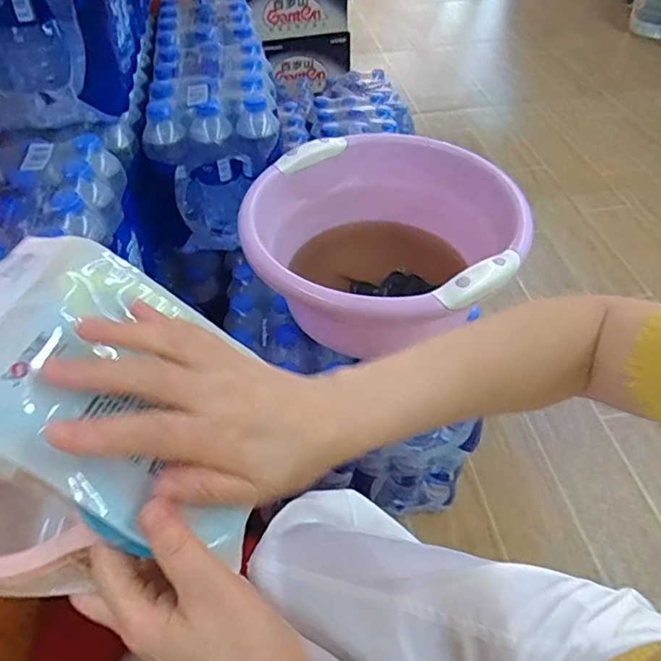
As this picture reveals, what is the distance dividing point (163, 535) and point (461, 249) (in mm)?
620

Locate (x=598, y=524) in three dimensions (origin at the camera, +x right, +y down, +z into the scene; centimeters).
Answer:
(48.6, 34.8, 107.2)

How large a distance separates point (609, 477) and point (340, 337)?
723 millimetres

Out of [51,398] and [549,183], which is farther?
[549,183]

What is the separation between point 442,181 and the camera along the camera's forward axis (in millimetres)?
788

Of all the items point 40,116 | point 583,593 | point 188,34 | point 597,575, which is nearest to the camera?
point 583,593

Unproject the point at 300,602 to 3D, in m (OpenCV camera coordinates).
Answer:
(-0.032, 0.266, 0.578)

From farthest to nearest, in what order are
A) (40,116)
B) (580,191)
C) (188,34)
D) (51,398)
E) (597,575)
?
(580,191) > (597,575) > (188,34) > (40,116) > (51,398)

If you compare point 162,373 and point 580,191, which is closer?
point 162,373

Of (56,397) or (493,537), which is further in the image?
(493,537)

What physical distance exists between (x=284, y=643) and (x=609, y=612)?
0.365 meters

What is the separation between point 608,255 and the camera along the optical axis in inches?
61.49

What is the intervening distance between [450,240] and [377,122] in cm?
46.0

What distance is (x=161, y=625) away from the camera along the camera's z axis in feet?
0.868

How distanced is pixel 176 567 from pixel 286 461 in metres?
0.072

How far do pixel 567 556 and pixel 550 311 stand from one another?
808 mm

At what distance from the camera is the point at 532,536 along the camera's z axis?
1061 millimetres

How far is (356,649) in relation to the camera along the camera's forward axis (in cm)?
54.8

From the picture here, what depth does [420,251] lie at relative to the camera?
0.816 metres

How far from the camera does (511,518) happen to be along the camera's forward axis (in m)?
1.077

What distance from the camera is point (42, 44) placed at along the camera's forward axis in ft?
1.907

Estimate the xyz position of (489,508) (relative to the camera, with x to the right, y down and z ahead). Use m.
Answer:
(0.293, 0.325, 1.081)

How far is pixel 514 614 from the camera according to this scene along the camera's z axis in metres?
0.520
